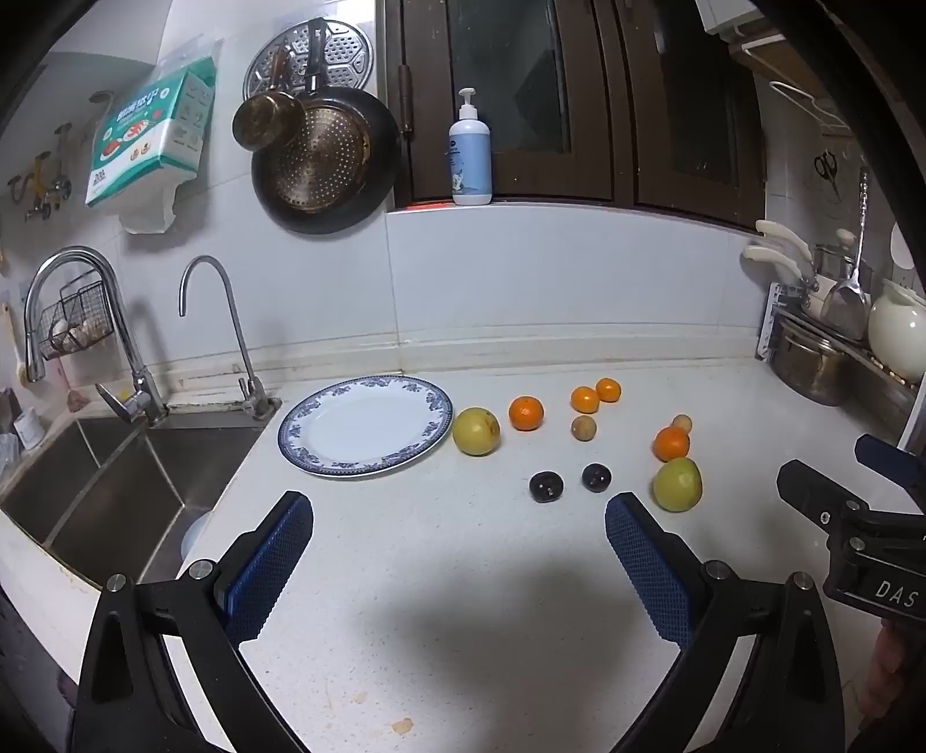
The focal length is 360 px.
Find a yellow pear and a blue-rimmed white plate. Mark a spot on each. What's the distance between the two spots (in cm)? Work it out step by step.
Yellow pear: pixel (476, 432), depth ≈ 34.7 cm
Blue-rimmed white plate: pixel (301, 432), depth ≈ 40.7 cm
Difference across the image ≈ 21.1 cm
Depth difference = 40.7 − 34.7 = 6.0 cm
Distance = √(difference across the image² + depth difference²) = √(21.1² + 6.0²) = 21.9 cm
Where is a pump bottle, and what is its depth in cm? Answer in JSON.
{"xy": [470, 151], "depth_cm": 41.2}
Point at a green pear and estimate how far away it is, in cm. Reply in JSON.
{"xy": [678, 484], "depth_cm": 25.5}
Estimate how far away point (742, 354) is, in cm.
54.6
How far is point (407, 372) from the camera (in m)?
0.553
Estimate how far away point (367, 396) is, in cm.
48.1
